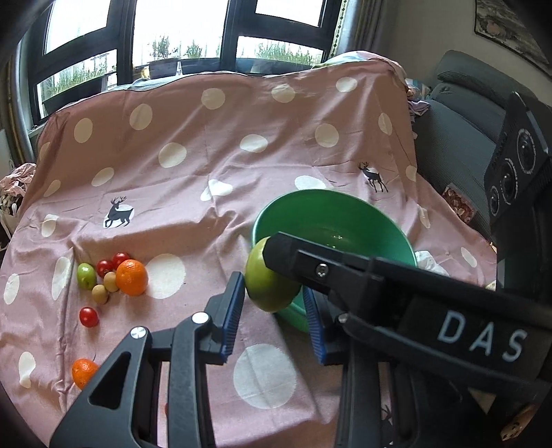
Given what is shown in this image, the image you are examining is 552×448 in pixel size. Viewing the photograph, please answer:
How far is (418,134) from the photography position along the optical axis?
576mm

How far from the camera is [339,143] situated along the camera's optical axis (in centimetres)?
51.8

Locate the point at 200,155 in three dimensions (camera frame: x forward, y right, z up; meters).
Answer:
(0.437, -0.169, 0.155)

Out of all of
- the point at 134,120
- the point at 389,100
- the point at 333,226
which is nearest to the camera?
the point at 333,226

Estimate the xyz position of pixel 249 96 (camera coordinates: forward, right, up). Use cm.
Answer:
(50.6, -7.4, 35.4)

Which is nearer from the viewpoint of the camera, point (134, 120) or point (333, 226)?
point (333, 226)

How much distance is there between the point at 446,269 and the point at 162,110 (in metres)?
0.757

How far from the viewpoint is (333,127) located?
1.702 feet

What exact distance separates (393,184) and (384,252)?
0.318 metres

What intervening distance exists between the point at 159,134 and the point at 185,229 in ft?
1.040

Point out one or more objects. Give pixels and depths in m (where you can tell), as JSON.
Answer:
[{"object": "lone tomato", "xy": [88, 317]}, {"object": "large green apple", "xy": [269, 289], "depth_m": 0.106}, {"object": "black speaker-like box", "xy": [517, 165]}, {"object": "small green fruit", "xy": [86, 276]}, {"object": "bowl", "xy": [330, 214], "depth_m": 0.306}]

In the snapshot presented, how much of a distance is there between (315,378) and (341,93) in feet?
2.141

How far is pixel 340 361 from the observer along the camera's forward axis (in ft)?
0.215

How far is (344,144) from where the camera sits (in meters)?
0.517

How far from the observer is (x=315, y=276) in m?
0.076

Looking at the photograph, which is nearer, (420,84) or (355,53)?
(355,53)

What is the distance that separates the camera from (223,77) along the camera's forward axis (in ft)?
1.558

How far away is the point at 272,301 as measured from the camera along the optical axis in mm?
107
